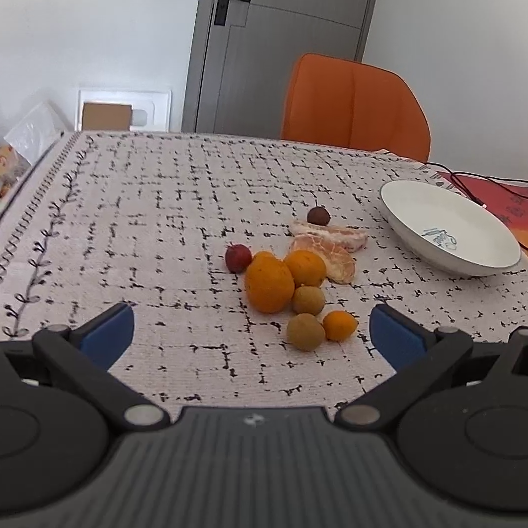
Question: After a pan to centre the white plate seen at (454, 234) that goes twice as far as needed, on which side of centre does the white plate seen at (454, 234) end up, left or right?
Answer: left

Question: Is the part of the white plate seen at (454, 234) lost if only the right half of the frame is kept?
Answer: no

